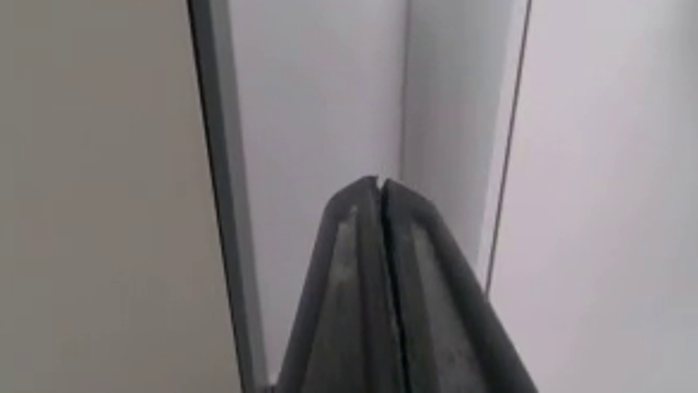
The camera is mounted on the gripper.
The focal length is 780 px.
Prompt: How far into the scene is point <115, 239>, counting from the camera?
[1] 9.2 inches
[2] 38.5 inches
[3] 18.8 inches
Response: [3]

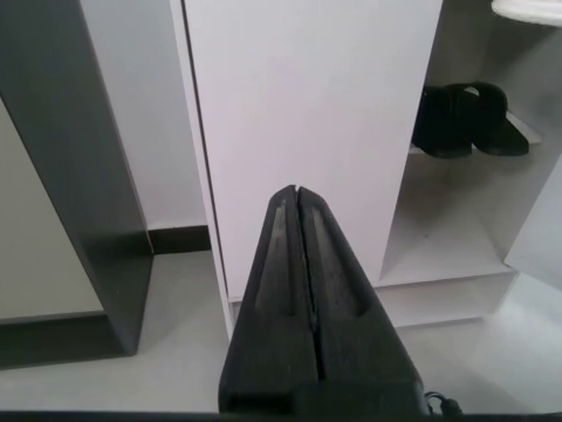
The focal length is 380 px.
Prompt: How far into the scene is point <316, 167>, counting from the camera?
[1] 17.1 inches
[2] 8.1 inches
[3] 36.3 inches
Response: [1]

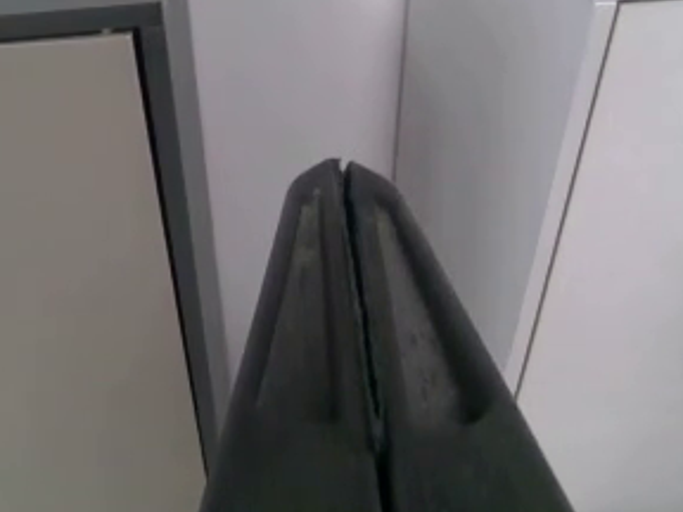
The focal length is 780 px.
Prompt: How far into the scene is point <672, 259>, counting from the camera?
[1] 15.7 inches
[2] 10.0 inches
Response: [1]

